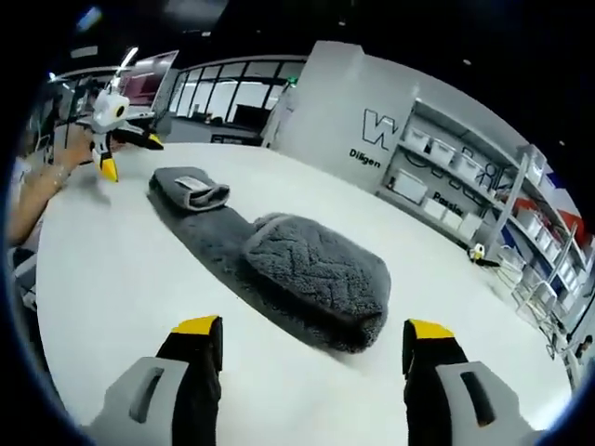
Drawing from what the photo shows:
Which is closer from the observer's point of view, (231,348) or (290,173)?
(231,348)

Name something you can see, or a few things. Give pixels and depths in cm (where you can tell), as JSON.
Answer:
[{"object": "white table", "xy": [102, 260]}, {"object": "grey towel", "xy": [307, 265], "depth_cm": 17.0}]

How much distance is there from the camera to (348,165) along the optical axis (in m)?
2.593

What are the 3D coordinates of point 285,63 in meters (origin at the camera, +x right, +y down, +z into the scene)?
(-0.456, -3.396, 2.858)

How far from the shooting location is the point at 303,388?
0.120 metres

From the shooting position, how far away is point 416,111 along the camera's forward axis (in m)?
1.849

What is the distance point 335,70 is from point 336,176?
5.459 feet

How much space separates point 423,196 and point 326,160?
4.628 ft

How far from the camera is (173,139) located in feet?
6.885

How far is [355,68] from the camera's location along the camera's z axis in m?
2.023

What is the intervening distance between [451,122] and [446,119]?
0.204ft

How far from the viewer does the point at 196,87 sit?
379.6cm

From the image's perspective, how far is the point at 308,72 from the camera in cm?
221.6

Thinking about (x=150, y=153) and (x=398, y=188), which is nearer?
(x=150, y=153)

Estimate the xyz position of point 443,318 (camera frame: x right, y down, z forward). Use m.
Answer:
(0.237, 0.152, 0.259)

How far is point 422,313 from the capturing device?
25.7 cm

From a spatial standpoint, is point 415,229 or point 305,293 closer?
point 305,293

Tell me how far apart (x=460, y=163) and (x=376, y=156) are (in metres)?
1.165
